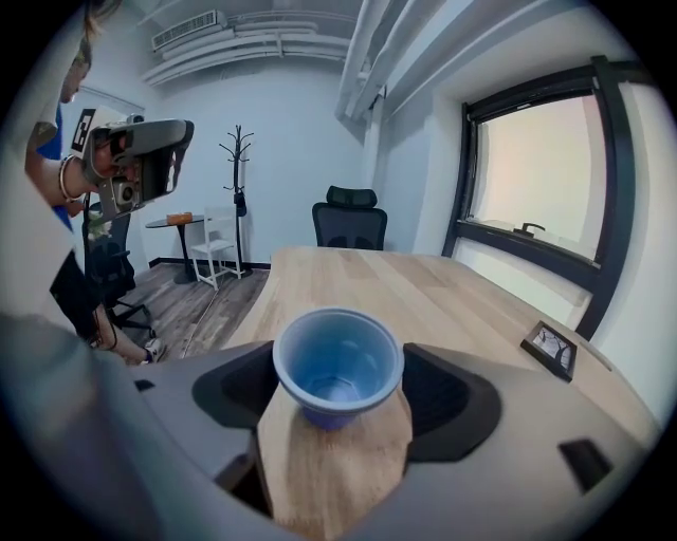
Where in the image can you see a black office chair? If it isn't there, say "can't see it". -> (348, 226)
